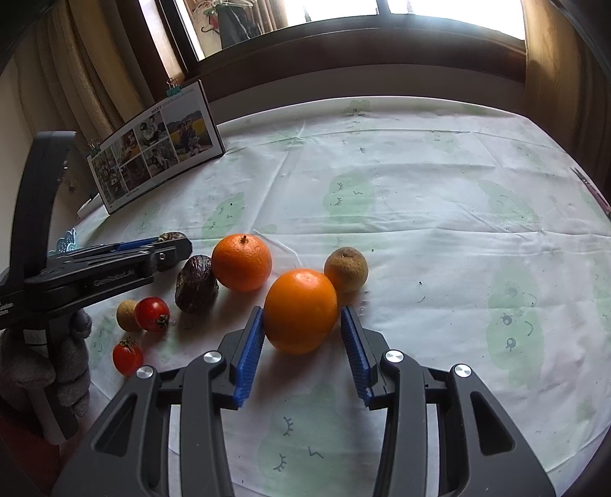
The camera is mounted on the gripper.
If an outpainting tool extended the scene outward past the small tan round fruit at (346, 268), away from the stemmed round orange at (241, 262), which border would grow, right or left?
right
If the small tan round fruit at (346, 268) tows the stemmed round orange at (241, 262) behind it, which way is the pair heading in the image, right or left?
right
